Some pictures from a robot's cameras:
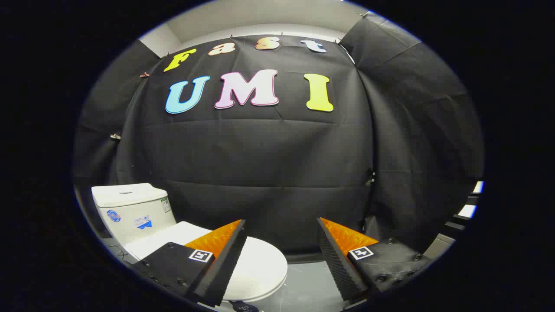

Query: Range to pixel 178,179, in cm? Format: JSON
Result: {"answer_cm": 64.5}
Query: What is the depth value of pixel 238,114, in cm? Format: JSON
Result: {"answer_cm": 70.5}
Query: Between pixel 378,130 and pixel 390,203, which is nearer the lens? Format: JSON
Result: {"answer": "pixel 390,203"}
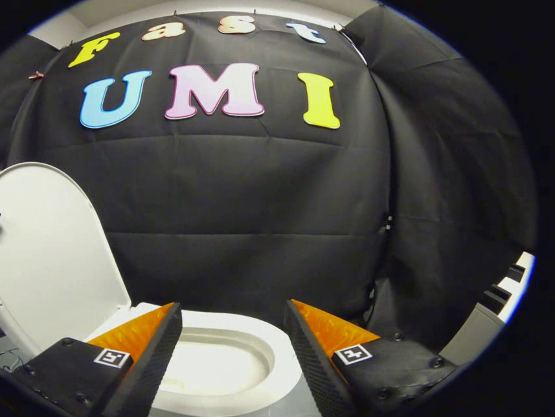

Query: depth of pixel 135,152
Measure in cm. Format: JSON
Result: {"answer_cm": 60.5}
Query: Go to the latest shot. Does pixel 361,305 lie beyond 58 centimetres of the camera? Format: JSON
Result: {"answer": true}
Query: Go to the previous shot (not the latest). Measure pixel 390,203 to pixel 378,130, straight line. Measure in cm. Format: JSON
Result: {"answer_cm": 49.6}
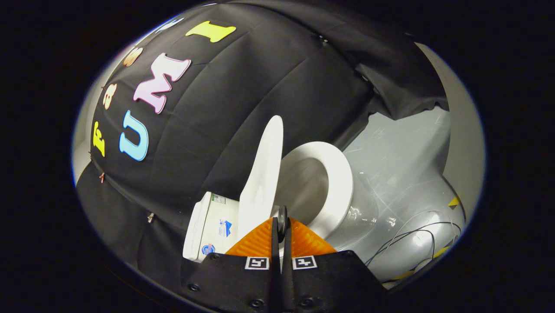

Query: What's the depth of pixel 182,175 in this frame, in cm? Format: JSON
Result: {"answer_cm": 73.0}
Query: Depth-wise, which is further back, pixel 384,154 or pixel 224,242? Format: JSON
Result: {"answer": "pixel 384,154"}
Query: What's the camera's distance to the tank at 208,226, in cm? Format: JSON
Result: {"answer_cm": 41.6}
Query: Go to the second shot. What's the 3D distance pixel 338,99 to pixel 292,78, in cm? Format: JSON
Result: {"answer_cm": 22.3}
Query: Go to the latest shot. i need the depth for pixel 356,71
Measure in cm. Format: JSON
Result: {"answer_cm": 62.4}
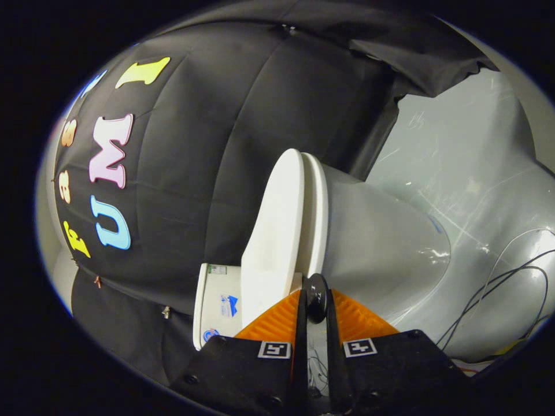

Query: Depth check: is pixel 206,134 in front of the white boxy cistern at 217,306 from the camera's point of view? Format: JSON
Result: {"answer": false}
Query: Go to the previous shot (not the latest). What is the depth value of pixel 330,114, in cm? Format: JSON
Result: {"answer_cm": 75.8}
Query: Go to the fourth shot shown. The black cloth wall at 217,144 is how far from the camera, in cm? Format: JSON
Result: {"answer_cm": 65.3}
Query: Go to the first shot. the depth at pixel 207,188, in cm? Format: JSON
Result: {"answer_cm": 66.4}
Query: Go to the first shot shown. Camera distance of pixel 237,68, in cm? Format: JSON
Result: {"answer_cm": 71.5}
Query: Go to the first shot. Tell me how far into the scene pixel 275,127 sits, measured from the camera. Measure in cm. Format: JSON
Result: {"answer_cm": 71.6}
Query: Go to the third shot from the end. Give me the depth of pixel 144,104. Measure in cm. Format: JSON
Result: {"answer_cm": 60.2}
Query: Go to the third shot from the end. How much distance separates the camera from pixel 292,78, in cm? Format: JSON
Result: {"answer_cm": 74.9}
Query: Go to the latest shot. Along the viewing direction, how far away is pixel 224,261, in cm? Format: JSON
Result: {"answer_cm": 90.8}
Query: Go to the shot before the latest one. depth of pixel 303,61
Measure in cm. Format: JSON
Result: {"answer_cm": 55.6}
